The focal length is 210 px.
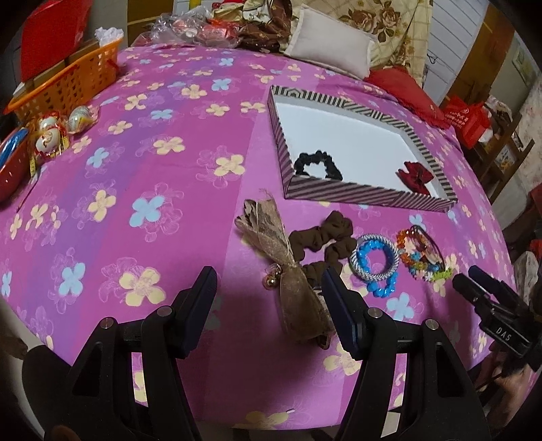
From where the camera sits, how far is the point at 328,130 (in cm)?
32.0

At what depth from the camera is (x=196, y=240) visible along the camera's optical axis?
0.596ft

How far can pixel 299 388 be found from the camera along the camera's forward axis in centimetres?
12.9

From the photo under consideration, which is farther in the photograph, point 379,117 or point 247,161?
point 379,117

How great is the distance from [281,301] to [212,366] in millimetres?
77

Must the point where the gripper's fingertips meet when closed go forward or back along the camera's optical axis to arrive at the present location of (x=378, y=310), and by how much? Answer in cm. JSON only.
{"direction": "back", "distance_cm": 5.8}

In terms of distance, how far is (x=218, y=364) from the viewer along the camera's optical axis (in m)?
0.13

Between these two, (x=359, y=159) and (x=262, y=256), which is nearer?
(x=262, y=256)

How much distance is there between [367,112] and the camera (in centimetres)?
35.5

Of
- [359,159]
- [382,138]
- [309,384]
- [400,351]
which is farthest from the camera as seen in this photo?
[382,138]

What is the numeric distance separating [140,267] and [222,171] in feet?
0.45

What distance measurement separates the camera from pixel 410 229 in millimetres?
234

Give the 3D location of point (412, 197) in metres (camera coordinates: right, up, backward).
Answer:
(0.196, 0.034, -0.233)

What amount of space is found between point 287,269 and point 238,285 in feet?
0.14

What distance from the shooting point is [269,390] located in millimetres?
125

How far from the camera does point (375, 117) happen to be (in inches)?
14.36

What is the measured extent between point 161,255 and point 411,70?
1.32m

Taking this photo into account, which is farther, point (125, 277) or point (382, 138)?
point (382, 138)

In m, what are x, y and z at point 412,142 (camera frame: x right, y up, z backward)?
(0.326, 0.179, -0.363)

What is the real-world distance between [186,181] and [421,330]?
234 millimetres

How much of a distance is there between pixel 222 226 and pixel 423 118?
2.819 ft

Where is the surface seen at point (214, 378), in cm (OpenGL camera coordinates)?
(-4.1, -12.0, -12.4)

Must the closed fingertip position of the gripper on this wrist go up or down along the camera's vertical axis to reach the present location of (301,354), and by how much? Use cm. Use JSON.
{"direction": "down", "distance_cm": 7.4}

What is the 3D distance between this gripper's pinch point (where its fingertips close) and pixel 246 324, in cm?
5.5

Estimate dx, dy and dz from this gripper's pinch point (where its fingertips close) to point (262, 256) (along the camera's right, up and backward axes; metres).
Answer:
(-0.005, 0.004, -0.055)

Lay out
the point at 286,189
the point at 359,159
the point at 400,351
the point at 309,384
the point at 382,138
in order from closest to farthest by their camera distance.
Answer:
the point at 400,351 → the point at 309,384 → the point at 286,189 → the point at 359,159 → the point at 382,138

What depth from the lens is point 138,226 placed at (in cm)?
17.6
